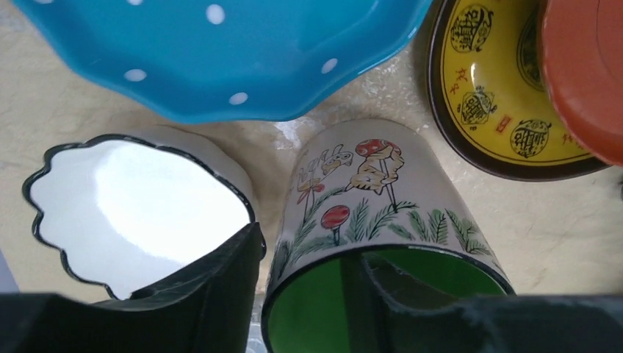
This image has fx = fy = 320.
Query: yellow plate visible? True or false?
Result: True.
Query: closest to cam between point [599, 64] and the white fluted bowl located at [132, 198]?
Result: point [599, 64]
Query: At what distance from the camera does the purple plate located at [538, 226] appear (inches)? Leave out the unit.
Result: Not visible.
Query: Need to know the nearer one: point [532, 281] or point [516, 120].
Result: point [516, 120]
